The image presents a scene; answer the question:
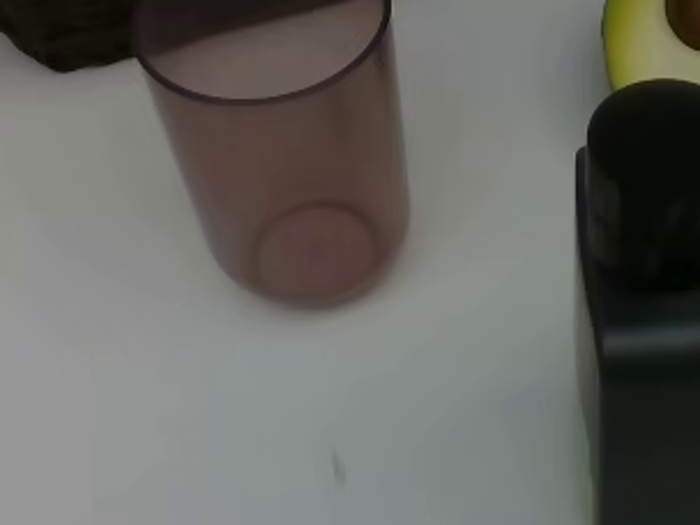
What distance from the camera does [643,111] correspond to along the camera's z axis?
0.925ft

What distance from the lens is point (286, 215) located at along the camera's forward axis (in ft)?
1.268

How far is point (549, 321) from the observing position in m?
0.419

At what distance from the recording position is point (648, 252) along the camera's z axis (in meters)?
0.279

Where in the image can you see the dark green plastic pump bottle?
[664, 351]

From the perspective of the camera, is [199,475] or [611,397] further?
[199,475]

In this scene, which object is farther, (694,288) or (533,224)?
(533,224)

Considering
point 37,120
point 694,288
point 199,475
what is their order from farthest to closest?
point 37,120
point 199,475
point 694,288

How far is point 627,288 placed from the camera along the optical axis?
290 mm

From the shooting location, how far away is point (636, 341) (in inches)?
11.17

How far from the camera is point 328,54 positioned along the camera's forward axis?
366 millimetres

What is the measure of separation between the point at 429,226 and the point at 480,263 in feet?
0.073

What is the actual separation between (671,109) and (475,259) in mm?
161

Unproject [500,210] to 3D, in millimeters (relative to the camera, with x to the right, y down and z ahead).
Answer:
(49, -17, 449)

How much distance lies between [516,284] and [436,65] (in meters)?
0.101

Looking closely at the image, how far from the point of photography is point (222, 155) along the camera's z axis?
36.6 cm

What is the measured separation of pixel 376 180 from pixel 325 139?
35mm

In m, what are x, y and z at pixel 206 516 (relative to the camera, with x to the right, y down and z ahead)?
(-0.039, 0.070, 0.387)
